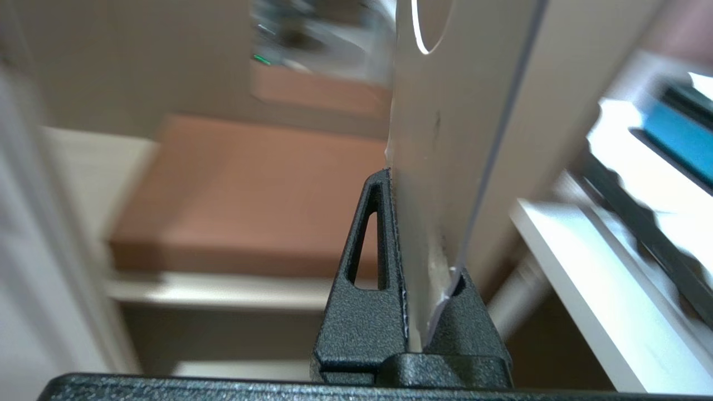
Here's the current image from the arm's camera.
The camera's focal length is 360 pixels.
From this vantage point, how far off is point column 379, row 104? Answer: 1.00 m.
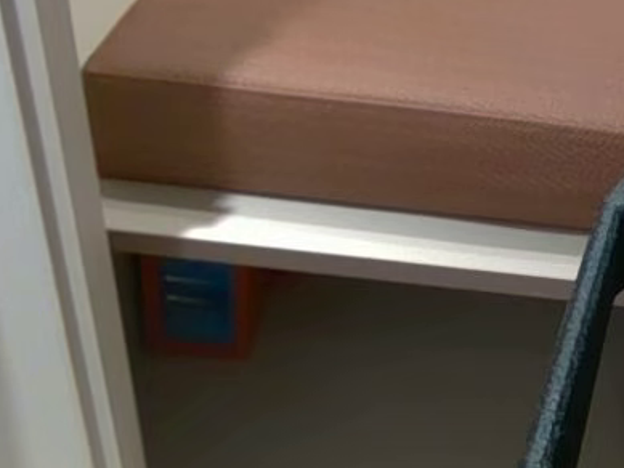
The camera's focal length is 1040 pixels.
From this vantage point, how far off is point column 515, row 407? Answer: 1.07 m.
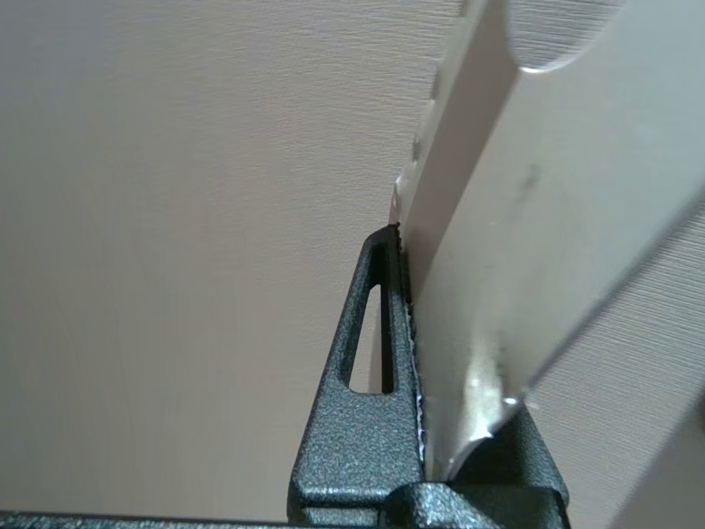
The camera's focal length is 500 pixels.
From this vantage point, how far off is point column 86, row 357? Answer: 0.32 m.
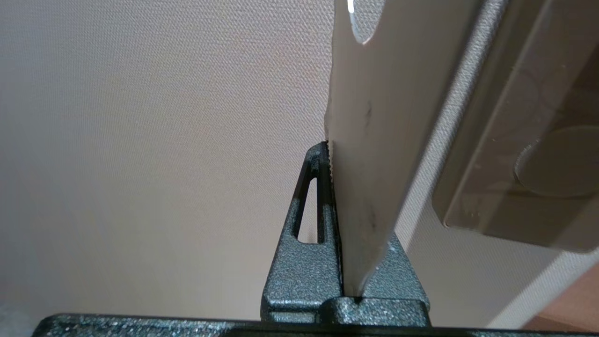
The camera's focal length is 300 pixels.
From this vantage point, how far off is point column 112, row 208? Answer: 0.26 m.
